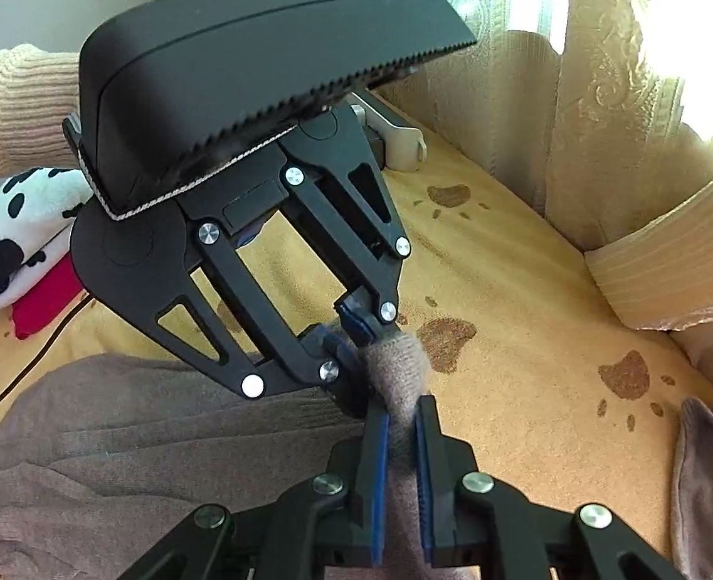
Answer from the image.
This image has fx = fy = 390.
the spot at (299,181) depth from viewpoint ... 14 centimeters
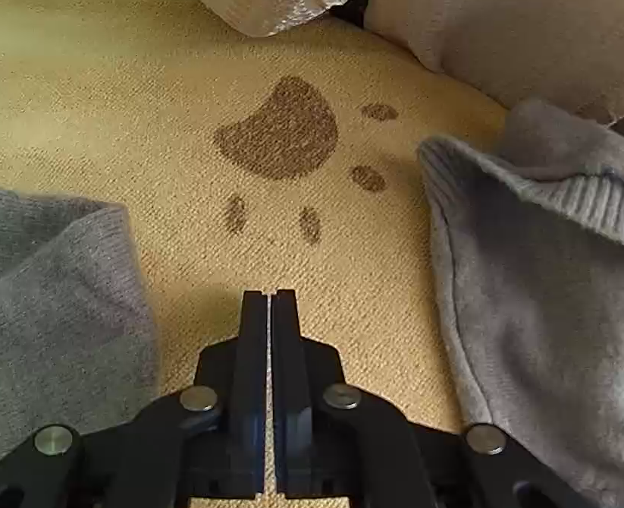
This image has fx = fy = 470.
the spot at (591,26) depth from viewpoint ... 11 centimeters
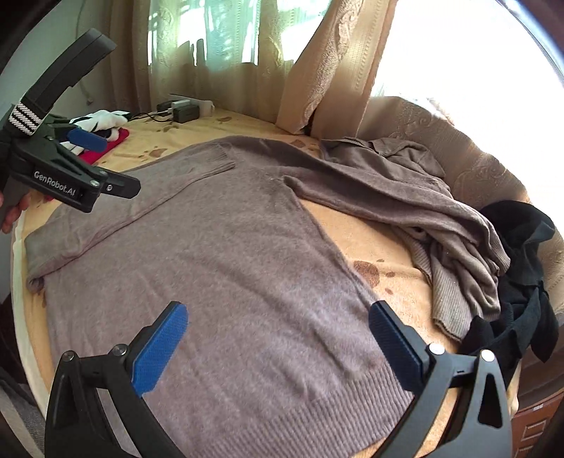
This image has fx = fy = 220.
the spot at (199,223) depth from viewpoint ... 25 centimeters
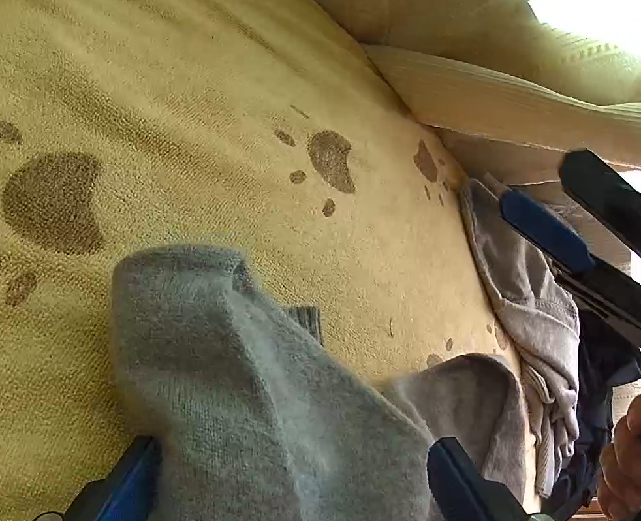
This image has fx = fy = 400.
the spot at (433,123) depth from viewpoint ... 32 centimeters
